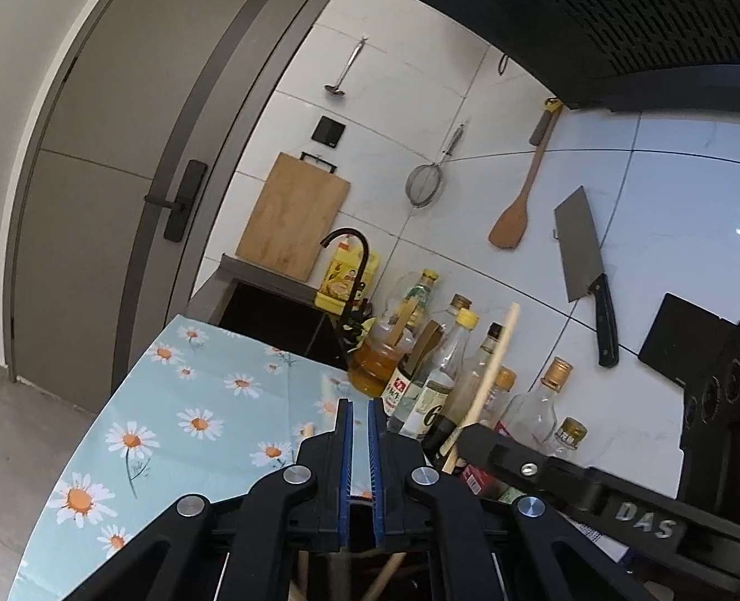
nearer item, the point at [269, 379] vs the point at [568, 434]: The point at [568, 434].
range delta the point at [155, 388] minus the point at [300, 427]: -84 mm.
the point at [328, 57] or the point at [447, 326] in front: The point at [447, 326].
